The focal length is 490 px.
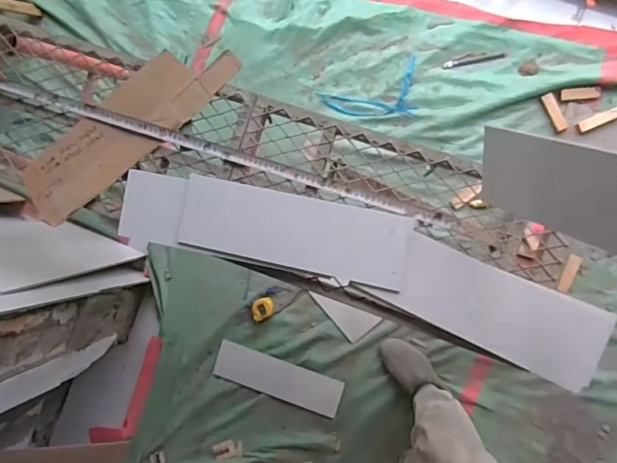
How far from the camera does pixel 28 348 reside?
1.07 meters

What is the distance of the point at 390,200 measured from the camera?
846mm

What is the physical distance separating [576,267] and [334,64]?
0.91 metres

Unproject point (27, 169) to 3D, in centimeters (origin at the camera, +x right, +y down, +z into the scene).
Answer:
(-55.6, -12.3, 95.2)

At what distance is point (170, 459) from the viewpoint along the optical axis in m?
1.55

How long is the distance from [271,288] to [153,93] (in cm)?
74.6

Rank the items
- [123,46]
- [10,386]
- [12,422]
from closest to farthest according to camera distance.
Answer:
[10,386] < [12,422] < [123,46]

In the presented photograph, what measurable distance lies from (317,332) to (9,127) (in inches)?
49.21

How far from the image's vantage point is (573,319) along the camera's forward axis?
2.679 feet

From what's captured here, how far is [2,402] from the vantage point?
106.0 cm

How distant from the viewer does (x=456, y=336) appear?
824 millimetres

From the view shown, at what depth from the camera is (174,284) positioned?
1.54 meters

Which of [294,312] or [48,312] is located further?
[294,312]

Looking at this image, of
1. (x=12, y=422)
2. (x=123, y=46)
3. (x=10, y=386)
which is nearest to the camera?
(x=10, y=386)

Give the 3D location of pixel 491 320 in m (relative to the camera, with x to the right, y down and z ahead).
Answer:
(0.311, 0.152, 0.832)

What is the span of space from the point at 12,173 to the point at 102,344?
57.6 centimetres

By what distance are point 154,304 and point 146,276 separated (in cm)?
10.0

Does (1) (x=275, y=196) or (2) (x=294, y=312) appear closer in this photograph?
(1) (x=275, y=196)

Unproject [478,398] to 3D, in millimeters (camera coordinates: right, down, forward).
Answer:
(493, 483, 1417)

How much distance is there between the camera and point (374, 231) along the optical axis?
0.83 m

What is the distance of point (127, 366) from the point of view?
1.58 m

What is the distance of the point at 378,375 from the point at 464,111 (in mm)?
799

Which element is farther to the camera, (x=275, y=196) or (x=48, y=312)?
(x=48, y=312)
